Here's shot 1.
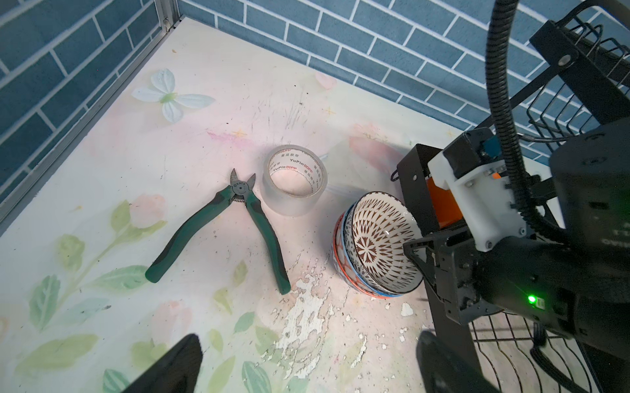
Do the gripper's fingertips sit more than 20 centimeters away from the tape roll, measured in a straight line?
yep
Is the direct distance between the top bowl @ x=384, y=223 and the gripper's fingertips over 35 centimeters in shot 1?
nope
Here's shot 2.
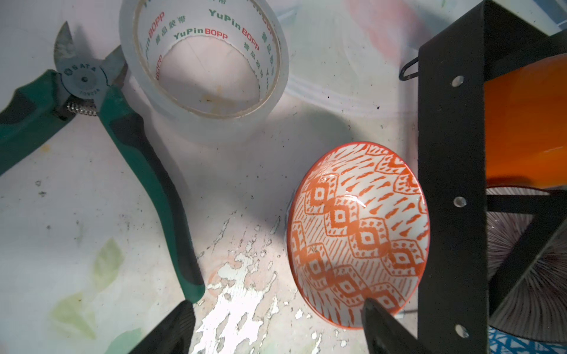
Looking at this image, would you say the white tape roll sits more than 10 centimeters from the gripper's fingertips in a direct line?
yep
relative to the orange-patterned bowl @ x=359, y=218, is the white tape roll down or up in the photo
up
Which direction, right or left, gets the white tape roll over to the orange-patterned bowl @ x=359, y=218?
right
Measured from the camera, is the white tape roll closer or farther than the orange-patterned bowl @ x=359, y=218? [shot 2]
closer
